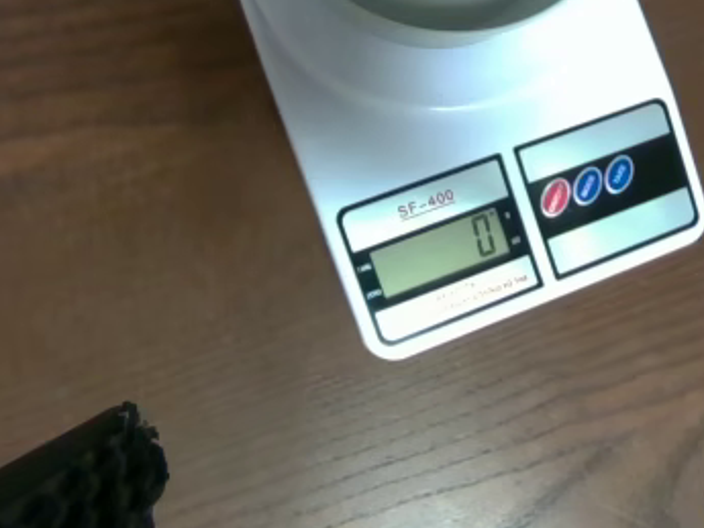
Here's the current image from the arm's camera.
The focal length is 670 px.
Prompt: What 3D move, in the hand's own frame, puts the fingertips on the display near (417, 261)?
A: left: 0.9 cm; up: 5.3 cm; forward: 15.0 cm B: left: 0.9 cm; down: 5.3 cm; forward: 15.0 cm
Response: B

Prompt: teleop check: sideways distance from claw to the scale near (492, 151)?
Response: right: 2.0 cm

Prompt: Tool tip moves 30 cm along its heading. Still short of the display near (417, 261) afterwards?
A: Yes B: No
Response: B

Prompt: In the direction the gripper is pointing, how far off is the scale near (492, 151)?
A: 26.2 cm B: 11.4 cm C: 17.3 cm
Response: C

